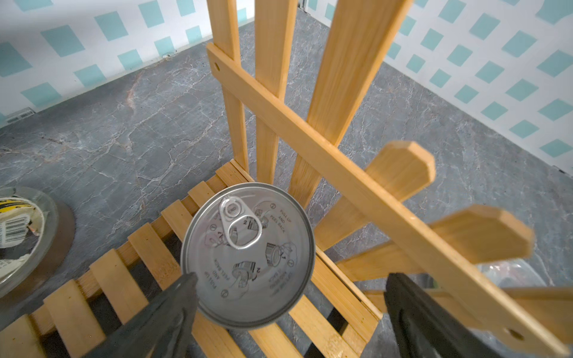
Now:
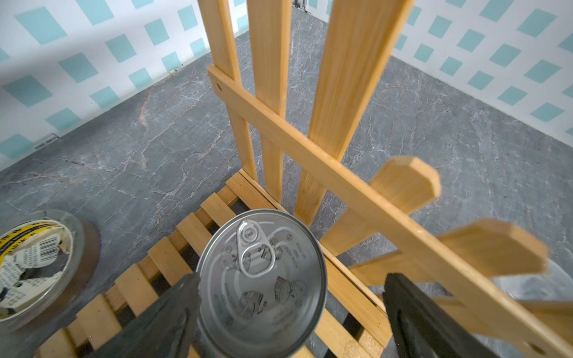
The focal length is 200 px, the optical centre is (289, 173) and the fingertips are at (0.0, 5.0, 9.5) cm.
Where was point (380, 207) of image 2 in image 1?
[374, 193]
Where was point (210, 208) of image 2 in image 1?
[198, 196]
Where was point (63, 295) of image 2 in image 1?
[29, 279]
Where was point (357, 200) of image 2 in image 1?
[352, 187]
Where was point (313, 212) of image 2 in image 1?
[304, 203]
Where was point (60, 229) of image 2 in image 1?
[30, 209]
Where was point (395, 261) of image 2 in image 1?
[384, 253]
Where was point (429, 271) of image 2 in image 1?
[419, 261]
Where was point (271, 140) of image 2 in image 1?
[267, 124]
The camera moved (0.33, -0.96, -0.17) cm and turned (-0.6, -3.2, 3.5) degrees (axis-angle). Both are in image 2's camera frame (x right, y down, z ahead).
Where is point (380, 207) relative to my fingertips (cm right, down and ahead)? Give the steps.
In image 1: (374, 193)
Lens distortion: small
With the camera's turn undone = (374, 193) rotated by (0.6, 3.2, -3.5) degrees = (388, 186)
Shift in y = 186 - 207 = -21 px
Pixels from centre = 186 - 173 = 13 px
Depth = (focal length × move down - pixels from centre × move ahead) / shift = (200 × (-0.96) - 13 × (-0.17)) / (-21) = (-192 - (-2.21)) / (-21) = -189.79 / (-21) = 9.0 cm
Right of the camera = (x - centre x) × depth / focal length = (380 - 289) × 9.0 / 200 = 4.1 cm
Down from the camera = (y - centre y) × depth / focal length = (207 - 173) × 9.0 / 200 = 1.5 cm
From the fingertips = (right, down, depth) - fingertips = (4.1, 1.5, 9.0) - (0.0, 5.0, 9.5) = (4.1, -3.5, -0.5) cm
Is that point where the fingertips would close? no
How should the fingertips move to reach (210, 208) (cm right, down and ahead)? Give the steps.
In image 1: (198, 196)
Lens distortion: small, but non-square pixels can throw off triangulation
Depth by eye ≈ 21.6 cm
Right of the camera ≈ -8.5 cm
Down from the camera ≈ 3.5 cm
From the fingertips = (right, down, depth) - fingertips = (-8.5, 3.5, 21.6) - (0.0, 5.0, 9.5) = (-8.5, -1.5, 12.1) cm
Is that point where the fingertips would close? no
